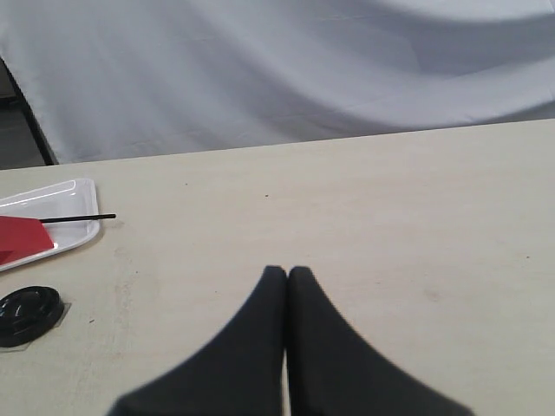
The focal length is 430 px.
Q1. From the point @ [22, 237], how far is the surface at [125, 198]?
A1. 13.9 cm.

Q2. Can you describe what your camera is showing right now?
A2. I see a mostly bare, light wooden table with a white tray, a red object and a round black object at its left side, a pale cloth behind it, and dark gripper fingers at the bottom.

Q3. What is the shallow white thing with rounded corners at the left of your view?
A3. A white tray

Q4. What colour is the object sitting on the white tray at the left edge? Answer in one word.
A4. Red

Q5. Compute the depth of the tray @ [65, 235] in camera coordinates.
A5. 55.3 cm.

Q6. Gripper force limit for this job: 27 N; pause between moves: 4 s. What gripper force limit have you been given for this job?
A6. 27 N

